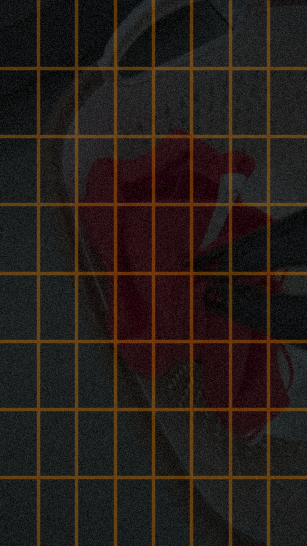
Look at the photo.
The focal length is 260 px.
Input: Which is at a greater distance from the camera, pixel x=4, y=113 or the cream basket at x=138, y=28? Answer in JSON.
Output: {"answer": "pixel x=4, y=113"}
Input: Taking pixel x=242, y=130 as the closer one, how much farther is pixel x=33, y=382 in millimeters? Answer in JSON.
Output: {"answer_mm": 44}
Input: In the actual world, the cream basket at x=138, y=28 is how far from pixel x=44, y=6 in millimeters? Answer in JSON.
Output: {"answer_mm": 175}
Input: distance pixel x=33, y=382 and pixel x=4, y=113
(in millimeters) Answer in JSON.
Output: {"answer_mm": 353}
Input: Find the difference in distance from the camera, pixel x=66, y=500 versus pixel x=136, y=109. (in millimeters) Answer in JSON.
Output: {"answer_mm": 53}
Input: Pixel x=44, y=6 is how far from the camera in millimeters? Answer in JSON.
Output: {"answer_mm": 242}
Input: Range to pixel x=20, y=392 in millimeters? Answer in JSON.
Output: {"answer_mm": 274}
